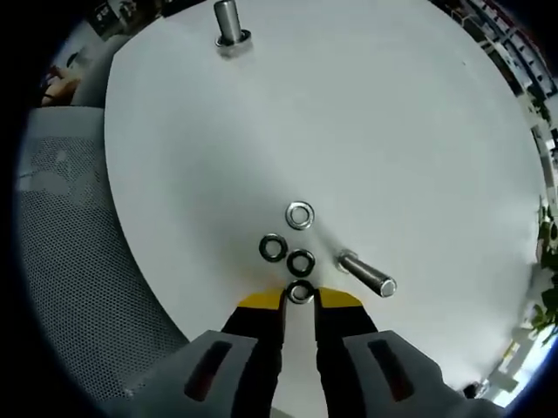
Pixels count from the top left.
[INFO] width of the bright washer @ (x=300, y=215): 1.9 cm
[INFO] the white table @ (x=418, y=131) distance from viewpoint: 13.2 cm
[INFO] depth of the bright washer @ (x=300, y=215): 12.5 cm
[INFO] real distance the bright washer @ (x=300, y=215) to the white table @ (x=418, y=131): 13.8 cm
